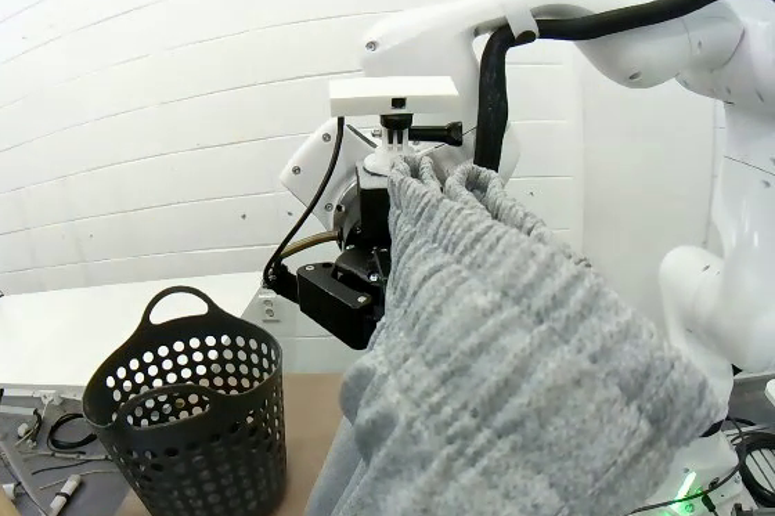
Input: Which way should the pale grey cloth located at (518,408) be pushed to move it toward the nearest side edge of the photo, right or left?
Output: Right.
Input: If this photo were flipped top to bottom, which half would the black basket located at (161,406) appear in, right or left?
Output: Left.
